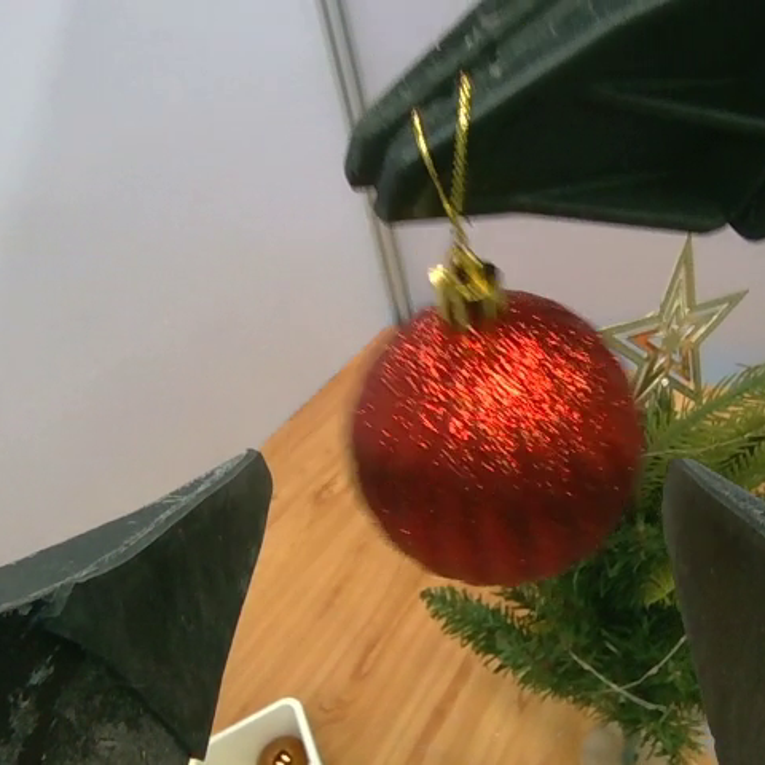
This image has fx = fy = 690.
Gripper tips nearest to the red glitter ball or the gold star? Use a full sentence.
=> The jaws are nearer to one of the red glitter ball and the gold star, namely the red glitter ball.
